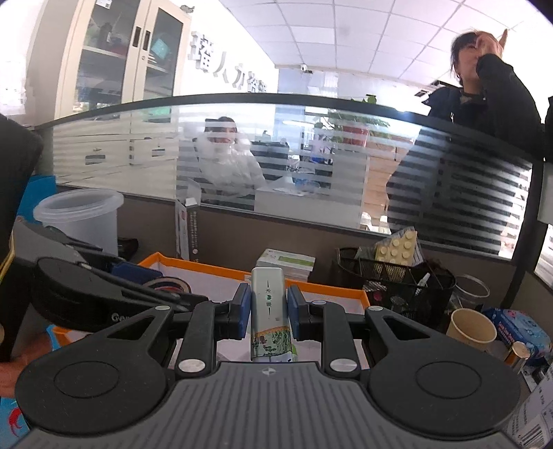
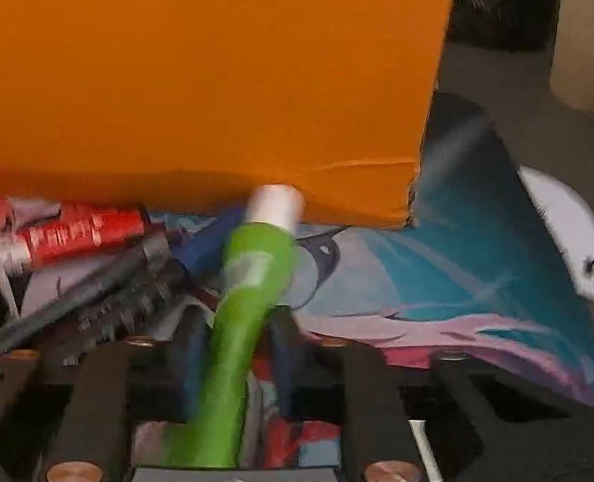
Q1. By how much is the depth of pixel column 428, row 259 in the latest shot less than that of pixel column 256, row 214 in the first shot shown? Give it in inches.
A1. 10.1 in

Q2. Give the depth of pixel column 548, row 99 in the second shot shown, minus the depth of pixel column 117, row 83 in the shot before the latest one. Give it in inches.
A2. -20.5 in

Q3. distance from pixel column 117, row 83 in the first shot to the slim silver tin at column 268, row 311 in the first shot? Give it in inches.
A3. 47.3 in

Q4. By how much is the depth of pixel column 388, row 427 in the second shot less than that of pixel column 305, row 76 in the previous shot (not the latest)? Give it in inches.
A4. 159.9 in

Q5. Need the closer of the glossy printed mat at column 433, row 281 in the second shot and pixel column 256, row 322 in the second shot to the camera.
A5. Pixel column 256, row 322 in the second shot

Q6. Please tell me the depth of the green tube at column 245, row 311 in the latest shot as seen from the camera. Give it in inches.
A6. 5.4 in

